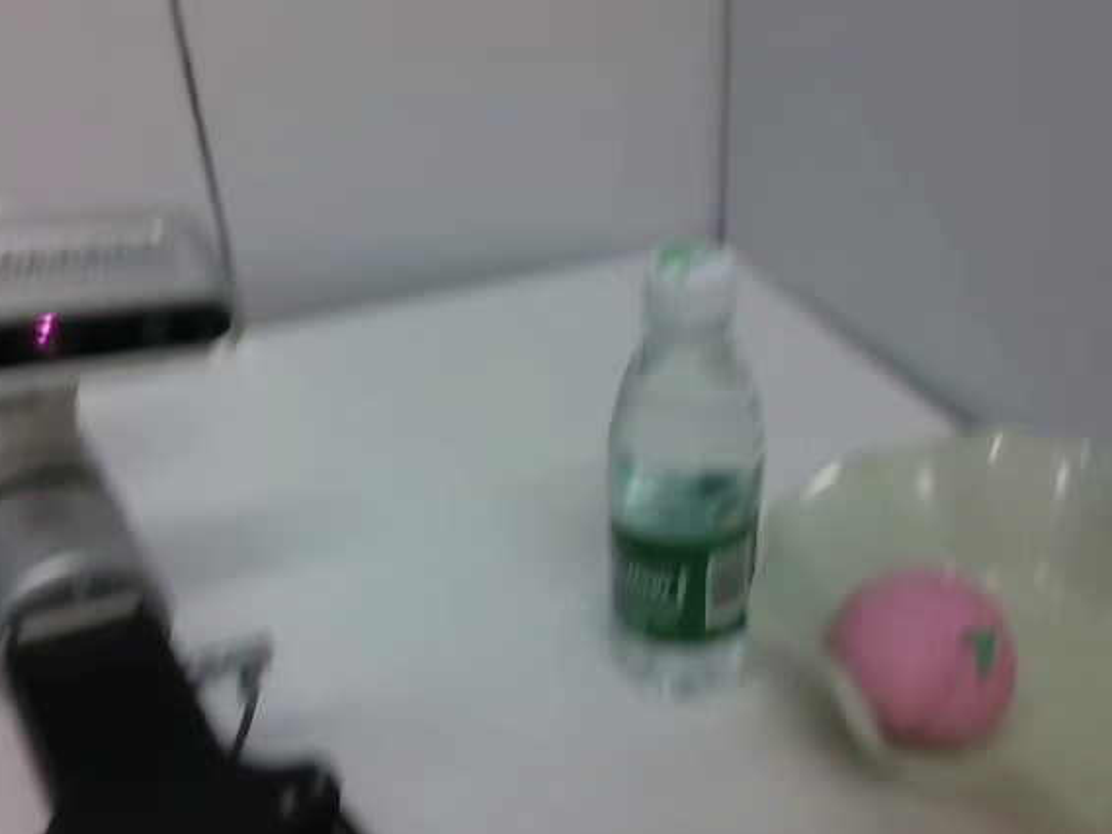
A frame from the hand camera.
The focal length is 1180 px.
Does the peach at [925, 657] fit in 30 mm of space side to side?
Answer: No.
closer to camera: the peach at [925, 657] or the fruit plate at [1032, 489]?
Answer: The peach.
